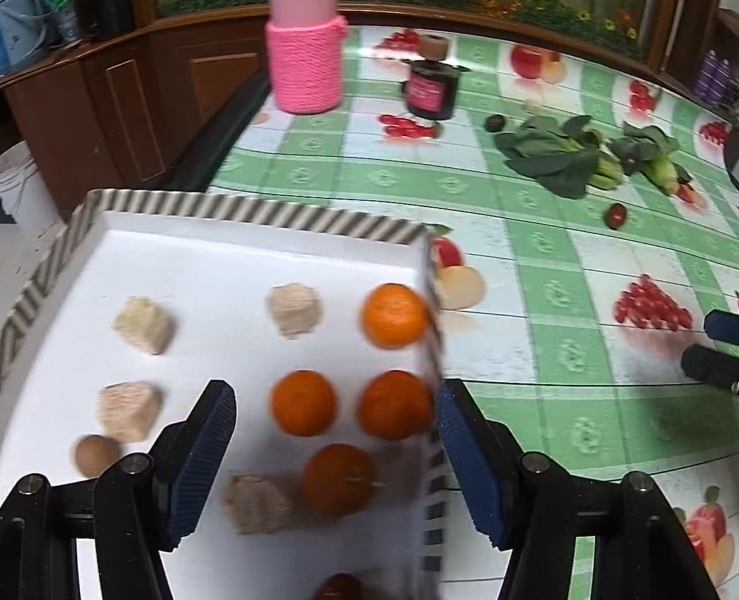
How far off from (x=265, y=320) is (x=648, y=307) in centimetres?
27.7

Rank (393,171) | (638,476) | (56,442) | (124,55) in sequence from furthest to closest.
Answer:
(124,55) → (393,171) → (56,442) → (638,476)

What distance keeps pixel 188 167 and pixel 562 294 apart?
31.5 cm

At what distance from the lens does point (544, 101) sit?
0.449m

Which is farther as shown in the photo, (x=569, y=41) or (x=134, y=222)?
(x=569, y=41)

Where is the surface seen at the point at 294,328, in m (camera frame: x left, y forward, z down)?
(0.039, 0.198, 0.015)

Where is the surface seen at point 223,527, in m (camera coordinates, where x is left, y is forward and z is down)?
(0.061, 0.139, 0.100)

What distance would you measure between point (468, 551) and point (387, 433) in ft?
0.231

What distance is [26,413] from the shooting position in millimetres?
141

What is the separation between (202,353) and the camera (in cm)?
18.8

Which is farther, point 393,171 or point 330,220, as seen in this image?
point 393,171

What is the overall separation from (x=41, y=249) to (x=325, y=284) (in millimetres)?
1663

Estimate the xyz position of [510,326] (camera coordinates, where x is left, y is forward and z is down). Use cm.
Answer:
(-8.6, 22.6, 1.6)

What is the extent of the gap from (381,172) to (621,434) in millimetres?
264

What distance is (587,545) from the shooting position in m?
0.144

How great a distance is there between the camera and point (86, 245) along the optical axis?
7.95 inches

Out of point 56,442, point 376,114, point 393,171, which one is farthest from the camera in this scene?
point 376,114

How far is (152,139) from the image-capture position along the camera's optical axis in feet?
3.813

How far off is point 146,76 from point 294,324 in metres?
1.298

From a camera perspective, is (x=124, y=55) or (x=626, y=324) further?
(x=124, y=55)

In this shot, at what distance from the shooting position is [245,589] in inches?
4.85

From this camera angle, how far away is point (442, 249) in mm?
261

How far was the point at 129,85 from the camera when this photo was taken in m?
0.955
